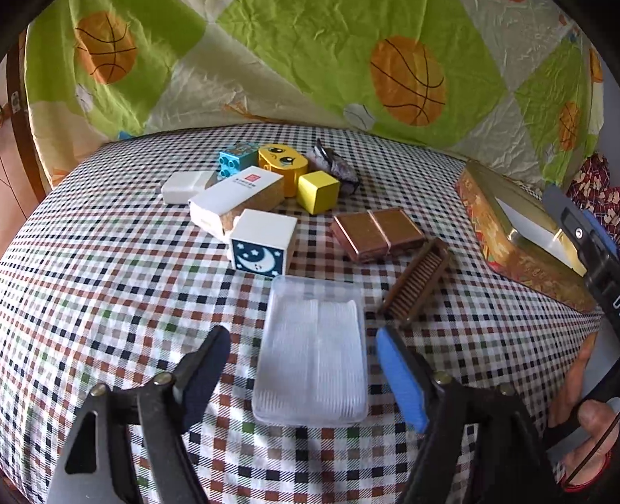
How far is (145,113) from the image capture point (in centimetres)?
29.1

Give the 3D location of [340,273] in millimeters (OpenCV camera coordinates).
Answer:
(22, 15, 177)

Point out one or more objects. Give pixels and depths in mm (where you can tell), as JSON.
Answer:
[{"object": "yellow cube", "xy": [318, 190], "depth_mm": 203}, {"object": "white moon block", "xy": [263, 242], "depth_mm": 145}, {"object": "tin", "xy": [521, 233]}, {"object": "brown comb", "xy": [417, 286], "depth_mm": 162}, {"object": "copper case", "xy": [376, 233], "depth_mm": 188}, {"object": "blue brick", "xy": [234, 157], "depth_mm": 226}]

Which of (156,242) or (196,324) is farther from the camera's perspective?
(156,242)

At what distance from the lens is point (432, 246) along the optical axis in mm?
193

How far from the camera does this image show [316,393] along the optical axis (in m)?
0.108

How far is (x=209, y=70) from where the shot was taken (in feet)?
0.933

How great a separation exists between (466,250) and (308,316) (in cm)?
19.1

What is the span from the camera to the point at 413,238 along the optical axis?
192mm

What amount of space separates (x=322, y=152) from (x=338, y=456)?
0.252 meters

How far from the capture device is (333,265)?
18.1cm

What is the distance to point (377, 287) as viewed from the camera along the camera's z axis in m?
0.172

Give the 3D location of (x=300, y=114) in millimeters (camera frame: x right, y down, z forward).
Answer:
(-15, -242, 381)

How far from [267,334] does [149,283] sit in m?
0.096

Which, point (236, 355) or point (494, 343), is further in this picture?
point (494, 343)

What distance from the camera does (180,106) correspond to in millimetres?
315

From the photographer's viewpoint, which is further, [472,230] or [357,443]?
[472,230]

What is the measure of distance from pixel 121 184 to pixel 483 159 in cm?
67.1
